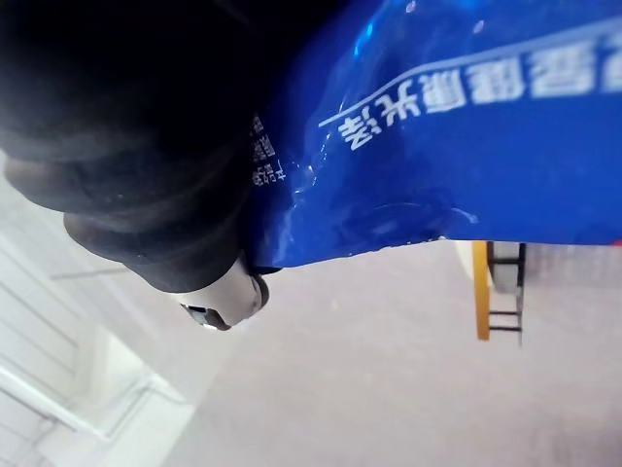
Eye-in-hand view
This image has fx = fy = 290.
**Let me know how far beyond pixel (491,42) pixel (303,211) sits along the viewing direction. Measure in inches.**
1.2

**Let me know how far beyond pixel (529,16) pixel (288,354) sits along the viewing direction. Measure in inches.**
33.5

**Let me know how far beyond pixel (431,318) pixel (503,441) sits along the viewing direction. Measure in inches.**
6.6

